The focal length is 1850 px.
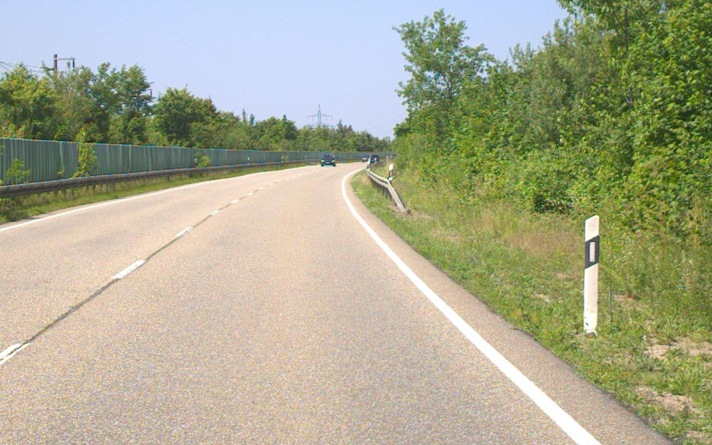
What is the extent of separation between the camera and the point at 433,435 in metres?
10.3

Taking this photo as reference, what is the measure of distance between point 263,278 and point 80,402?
38.1ft

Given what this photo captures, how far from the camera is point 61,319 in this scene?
16606 mm

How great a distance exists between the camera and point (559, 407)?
1160cm

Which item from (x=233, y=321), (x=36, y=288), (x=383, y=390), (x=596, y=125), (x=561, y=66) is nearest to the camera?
(x=383, y=390)

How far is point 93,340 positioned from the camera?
49.1 feet

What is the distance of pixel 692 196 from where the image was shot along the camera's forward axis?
2522 centimetres

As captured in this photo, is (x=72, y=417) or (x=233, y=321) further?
(x=233, y=321)

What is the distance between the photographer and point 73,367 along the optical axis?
1303 cm

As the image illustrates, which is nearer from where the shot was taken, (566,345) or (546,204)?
(566,345)

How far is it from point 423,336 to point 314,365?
2.72 metres

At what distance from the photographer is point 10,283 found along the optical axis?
21196 millimetres

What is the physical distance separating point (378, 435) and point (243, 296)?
32.4ft

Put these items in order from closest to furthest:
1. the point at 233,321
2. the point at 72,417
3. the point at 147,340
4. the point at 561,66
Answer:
the point at 72,417 < the point at 147,340 < the point at 233,321 < the point at 561,66

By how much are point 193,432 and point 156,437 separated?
29 cm

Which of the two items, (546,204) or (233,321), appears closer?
(233,321)

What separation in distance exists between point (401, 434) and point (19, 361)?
4048 millimetres

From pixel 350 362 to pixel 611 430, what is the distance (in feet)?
11.4

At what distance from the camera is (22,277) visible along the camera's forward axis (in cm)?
2239

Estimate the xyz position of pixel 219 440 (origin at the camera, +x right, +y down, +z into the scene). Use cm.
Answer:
(-74, 116, 998)

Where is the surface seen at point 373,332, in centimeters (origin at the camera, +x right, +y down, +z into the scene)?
(15, 95, 1629)

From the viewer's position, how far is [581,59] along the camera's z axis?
4106 cm

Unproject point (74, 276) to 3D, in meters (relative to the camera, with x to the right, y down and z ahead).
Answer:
(-3.44, 0.65, 22.55)
